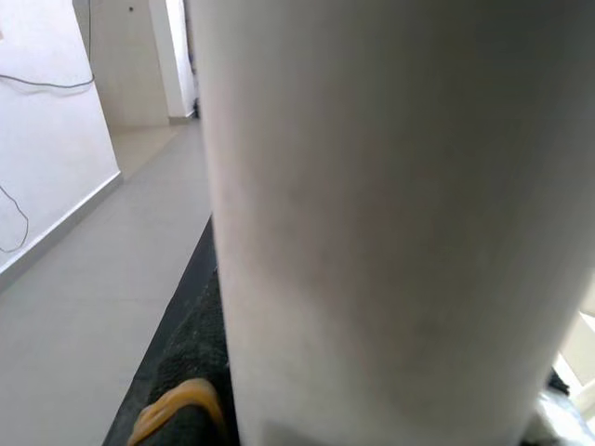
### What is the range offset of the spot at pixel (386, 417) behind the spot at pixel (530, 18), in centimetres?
About 2.3 cm.

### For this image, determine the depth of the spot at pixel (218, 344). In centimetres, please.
About 7.3 cm.

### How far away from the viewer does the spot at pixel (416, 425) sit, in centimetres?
About 6.2 cm.

